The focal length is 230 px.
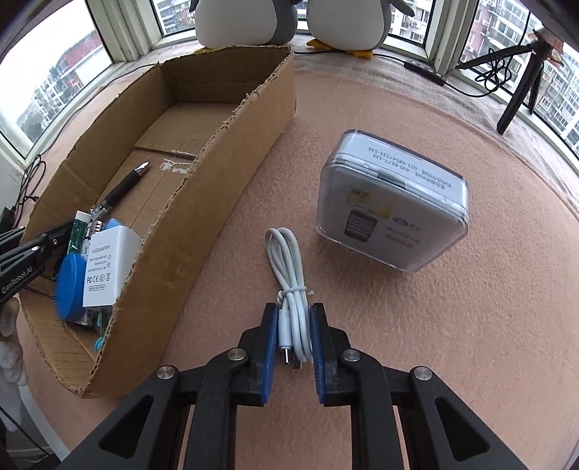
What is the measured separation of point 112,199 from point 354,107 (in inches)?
9.64

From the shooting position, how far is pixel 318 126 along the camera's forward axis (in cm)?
19.2

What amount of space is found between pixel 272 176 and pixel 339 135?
73 mm

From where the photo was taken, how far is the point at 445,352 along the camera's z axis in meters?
0.11

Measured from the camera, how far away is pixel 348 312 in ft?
0.42

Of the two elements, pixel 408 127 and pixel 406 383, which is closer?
pixel 406 383

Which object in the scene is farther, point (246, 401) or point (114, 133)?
point (114, 133)

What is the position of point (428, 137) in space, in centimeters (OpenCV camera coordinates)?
(13.6, -9.9, 18.6)

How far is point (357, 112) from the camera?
200 millimetres

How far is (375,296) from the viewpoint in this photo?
13.0cm

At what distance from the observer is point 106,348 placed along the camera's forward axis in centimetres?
6.3

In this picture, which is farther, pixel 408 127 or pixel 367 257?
pixel 408 127

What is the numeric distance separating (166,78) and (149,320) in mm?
253

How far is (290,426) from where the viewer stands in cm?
10.1

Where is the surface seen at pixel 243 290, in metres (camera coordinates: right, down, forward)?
(-0.028, 0.034, 0.137)

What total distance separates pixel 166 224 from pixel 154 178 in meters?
0.12

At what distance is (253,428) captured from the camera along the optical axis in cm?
10.1
